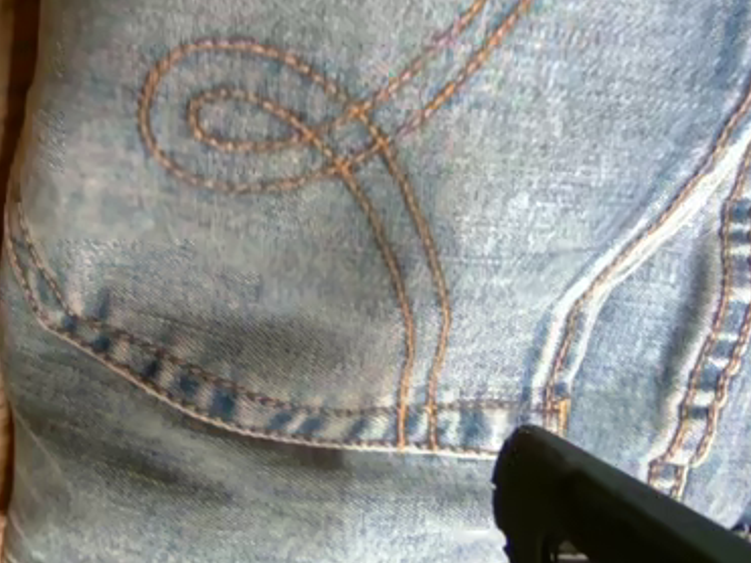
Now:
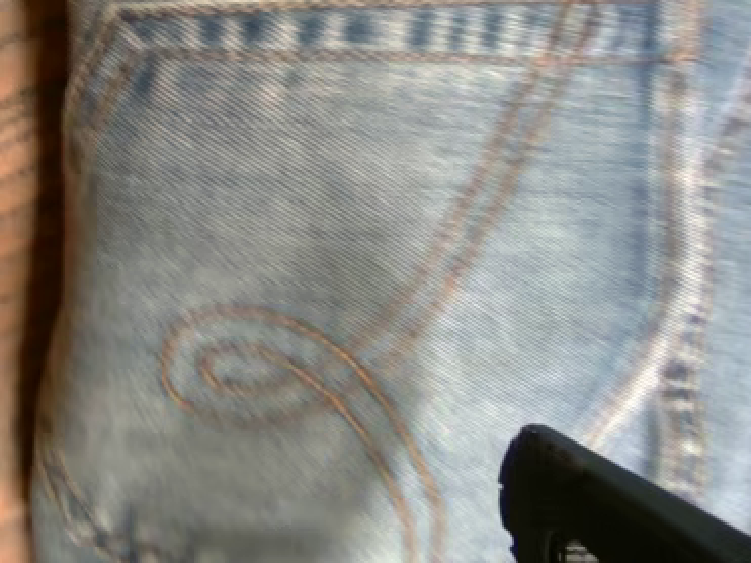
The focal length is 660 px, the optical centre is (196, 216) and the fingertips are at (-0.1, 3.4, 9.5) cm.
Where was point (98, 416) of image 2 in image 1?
[69, 174]
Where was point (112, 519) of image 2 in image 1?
[83, 301]
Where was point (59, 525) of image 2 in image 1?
[27, 307]
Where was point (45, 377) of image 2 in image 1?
[19, 146]
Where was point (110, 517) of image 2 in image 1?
[81, 298]
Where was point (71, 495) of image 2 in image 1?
[39, 272]
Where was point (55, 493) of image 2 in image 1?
[23, 271]
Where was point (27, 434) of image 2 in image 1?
out of view
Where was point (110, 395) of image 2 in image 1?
[82, 148]
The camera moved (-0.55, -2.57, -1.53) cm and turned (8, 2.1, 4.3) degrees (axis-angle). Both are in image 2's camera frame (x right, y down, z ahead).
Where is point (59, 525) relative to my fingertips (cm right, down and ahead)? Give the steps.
In image 1: (27, 307)
Lens distortion: small
Without the rotation = (27, 307) rotated by (-8, -2.1, -4.3) degrees = (6, 419)
Parallax in y = 419 - 525 = -106 px
Pixels from centre = 419 - 216 = 203 px
Depth = (focal length × move down - pixels from centre × move ahead) / parallax = (660 × (-2.57) - 203 × (-1.53)) / (-106) = (-1696.2 - (-310.59)) / (-106) = -1385.61 / (-106) = 13.1 cm
Right of the camera = (x - centre x) × depth / focal length = (59 - 196) × 13.1 / 660 = -2.7 cm
Down from the camera = (y - centre y) × depth / focal length = (525 - 216) × 13.1 / 660 = 6.1 cm
Offset = (right, down, depth) - fingertips = (-2.7, 6.1, 13.1) - (-0.1, 3.4, 9.5) = (-2.6, 2.7, 3.6) cm
Between the fingers? no
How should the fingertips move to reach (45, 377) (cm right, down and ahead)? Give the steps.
In image 1: (19, 146)
Lens distortion: small
Without the rotation = (19, 146) rotated by (-8, -2.1, -4.3) degrees = (-8, 253)
Parallax in y = 253 - 377 = -124 px
Pixels from centre = 253 - 216 = 37 px
Depth = (focal length × move down - pixels from centre × move ahead) / parallax = (660 × (-2.57) - 37 × (-1.53)) / (-124) = (-1696.2 - (-56.61)) / (-124) = -1639.59 / (-124) = 13.2 cm
Right of the camera = (x - centre x) × depth / focal length = (45 - 196) × 13.2 / 660 = -3.0 cm
Down from the camera = (y - centre y) × depth / focal length = (377 - 216) × 13.2 / 660 = 3.2 cm
Offset = (right, down, depth) - fingertips = (-3.0, 3.2, 13.2) - (-0.1, 3.4, 9.5) = (-2.9, -0.2, 3.7) cm
Between the fingers? no
